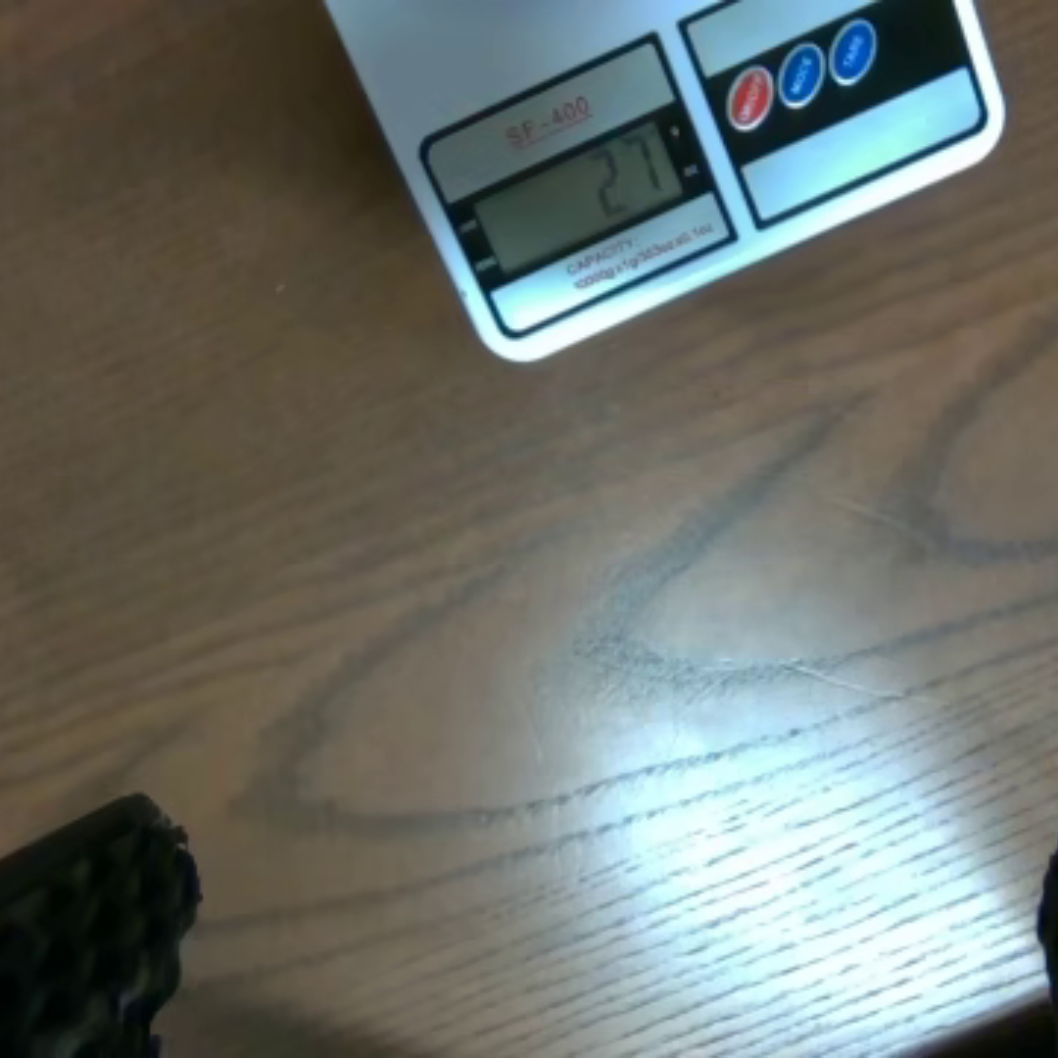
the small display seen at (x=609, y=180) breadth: 2.1 cm
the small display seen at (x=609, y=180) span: 5.1 cm
